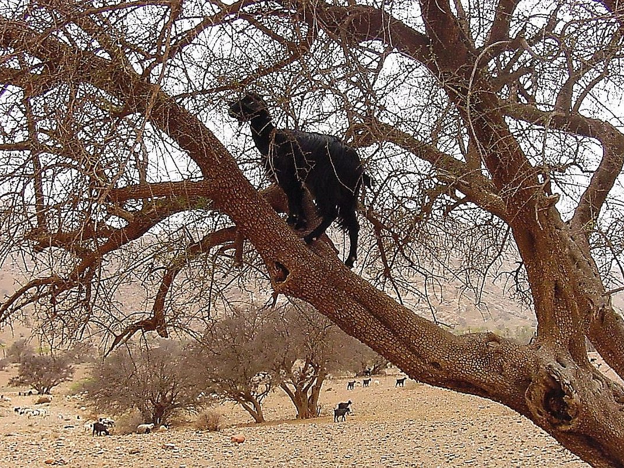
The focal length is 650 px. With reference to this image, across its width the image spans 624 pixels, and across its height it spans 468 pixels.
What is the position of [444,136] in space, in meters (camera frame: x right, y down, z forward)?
(0.72, -0.53, 3.53)

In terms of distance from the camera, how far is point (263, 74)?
3.51 metres

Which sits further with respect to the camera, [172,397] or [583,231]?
[172,397]

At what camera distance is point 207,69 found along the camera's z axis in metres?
3.50

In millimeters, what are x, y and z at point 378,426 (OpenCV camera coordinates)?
(1592, 4574, 15440)

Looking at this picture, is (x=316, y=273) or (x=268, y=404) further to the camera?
(x=268, y=404)

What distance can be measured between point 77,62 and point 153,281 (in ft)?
6.61

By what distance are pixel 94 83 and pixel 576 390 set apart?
2.99 meters

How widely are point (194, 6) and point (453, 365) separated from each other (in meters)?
2.39

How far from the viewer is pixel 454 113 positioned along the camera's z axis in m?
3.81

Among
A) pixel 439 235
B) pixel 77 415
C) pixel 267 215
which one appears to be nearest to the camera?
pixel 267 215

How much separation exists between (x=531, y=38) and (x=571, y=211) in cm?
133

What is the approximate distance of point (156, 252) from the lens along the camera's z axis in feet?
13.1

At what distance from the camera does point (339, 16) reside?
4046 millimetres

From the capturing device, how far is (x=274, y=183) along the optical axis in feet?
14.9

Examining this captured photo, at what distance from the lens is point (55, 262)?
4165 millimetres

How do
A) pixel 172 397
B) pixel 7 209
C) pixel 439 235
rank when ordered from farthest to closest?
pixel 172 397
pixel 439 235
pixel 7 209

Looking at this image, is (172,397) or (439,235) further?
(172,397)

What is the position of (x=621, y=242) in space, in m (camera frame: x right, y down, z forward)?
(1.98, 0.06, 4.14)

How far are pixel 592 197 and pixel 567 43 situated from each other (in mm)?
1316

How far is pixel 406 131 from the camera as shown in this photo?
12.3ft

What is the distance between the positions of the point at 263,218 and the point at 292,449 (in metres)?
9.46

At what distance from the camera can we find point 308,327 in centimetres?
1376
